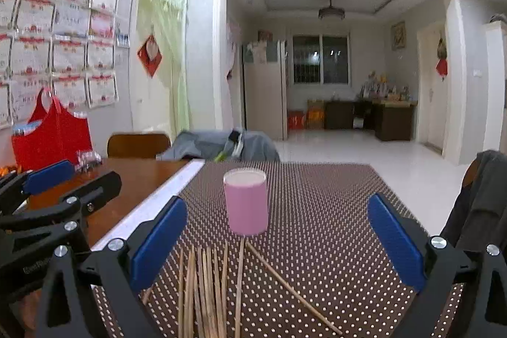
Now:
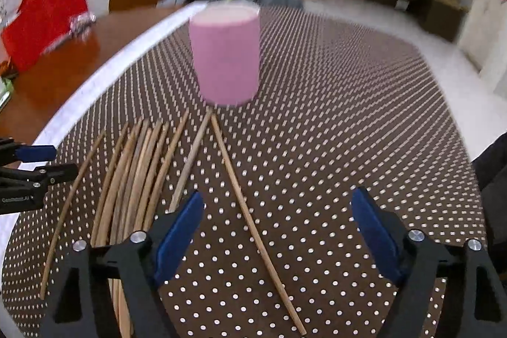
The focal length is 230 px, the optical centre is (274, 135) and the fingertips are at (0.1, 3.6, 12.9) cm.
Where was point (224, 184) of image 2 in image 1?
[268, 277]
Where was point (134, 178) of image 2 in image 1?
[204, 280]
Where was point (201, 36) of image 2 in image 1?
[235, 193]
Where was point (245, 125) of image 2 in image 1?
[268, 244]
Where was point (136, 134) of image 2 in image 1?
[193, 256]
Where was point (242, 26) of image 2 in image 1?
[259, 186]
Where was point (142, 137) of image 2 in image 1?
[200, 257]
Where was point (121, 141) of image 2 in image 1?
[182, 260]
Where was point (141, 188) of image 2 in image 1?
[212, 288]
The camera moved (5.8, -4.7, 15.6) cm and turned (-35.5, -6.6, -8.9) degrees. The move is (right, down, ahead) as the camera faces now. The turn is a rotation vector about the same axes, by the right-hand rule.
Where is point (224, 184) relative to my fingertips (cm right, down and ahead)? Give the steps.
In image 1: (268, 277)
Lens distortion: too large to triangulate
Depth ≈ 21.2 cm
Right of the camera ≈ -4.8 cm
Down from the camera ≈ 4.8 cm
Offset = (right, down, depth) − fingertips = (-4.8, 4.8, 21.2) − (0.1, 3.6, 12.9) = (-4.9, 1.2, 8.3) cm
Is that point where the fingertips would close? no
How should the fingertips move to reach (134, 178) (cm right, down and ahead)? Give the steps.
In image 1: (204, 280)
Lens distortion: large, but it mostly cancels out here
With the camera's turn undone = (204, 280) rotated by (35.5, 6.6, 8.9) degrees = (233, 113)
Disparity in x = 233 − 134 = 99 px
Pixels from centre = 233 − 274 = -41 px
Depth = (focal length × move right − pixels from centre × move ahead) / disparity = (230 × 5.8 − (-41) × 15.6) / 99 = (1334 − (-639.6)) / 99 = 1973.6 / 99 = 19.9 cm
Right of the camera ≈ -14.2 cm
Down from the camera ≈ 4.4 cm
Offset = (right, down, depth) − fingertips = (-14.2, 4.4, 19.9) − (0.1, 3.6, 12.9) = (-14.3, 0.8, 7.0) cm
Is that point where the fingertips would close? no
